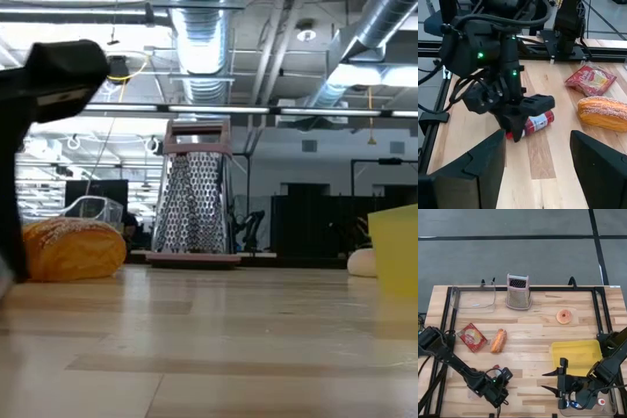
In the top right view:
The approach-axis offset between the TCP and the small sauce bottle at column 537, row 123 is 0.261 m.
